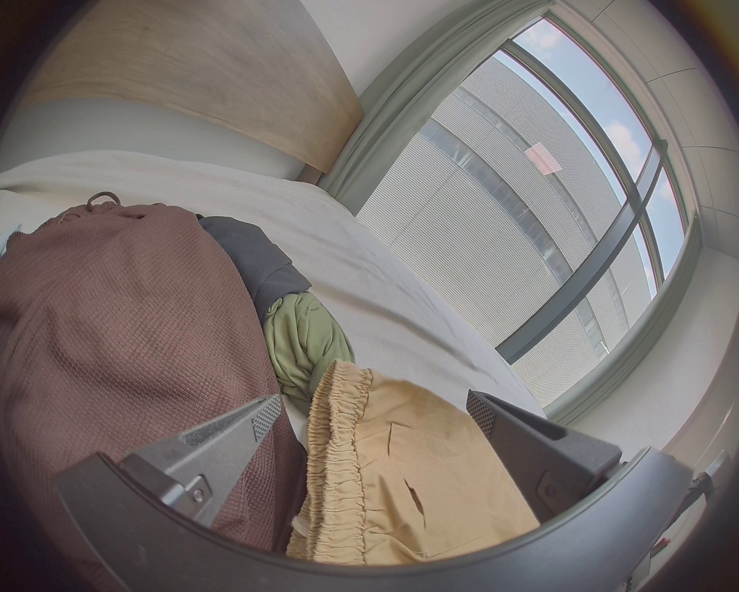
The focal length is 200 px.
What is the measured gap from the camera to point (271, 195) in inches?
17.95

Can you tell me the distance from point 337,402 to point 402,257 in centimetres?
109.7

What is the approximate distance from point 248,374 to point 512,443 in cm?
15.0

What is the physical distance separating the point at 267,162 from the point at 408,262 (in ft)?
2.90

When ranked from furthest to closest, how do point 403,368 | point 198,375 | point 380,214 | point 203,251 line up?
1. point 380,214
2. point 403,368
3. point 203,251
4. point 198,375

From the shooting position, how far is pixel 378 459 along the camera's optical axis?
0.14 metres

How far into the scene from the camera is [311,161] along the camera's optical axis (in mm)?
778

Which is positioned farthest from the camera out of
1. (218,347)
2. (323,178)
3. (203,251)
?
(323,178)

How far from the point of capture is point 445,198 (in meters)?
1.00

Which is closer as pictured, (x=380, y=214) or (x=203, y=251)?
(x=203, y=251)

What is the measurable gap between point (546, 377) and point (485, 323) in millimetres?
732

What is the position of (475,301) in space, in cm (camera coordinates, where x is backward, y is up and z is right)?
(-117.5, -2.8, 67.1)

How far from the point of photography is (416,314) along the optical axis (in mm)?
530

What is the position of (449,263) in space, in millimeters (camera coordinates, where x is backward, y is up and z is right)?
(-1123, 197, 473)

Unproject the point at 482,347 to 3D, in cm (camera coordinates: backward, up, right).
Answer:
(-84.7, -24.1, 53.1)

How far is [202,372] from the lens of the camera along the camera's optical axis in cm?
8.9

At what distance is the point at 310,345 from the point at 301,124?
0.80 meters

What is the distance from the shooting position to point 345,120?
730mm

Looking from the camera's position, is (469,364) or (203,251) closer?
(203,251)

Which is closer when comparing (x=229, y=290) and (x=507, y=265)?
(x=229, y=290)

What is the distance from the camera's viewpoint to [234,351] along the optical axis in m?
0.12

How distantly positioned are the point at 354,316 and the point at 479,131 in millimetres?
1264

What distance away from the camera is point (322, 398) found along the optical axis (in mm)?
129
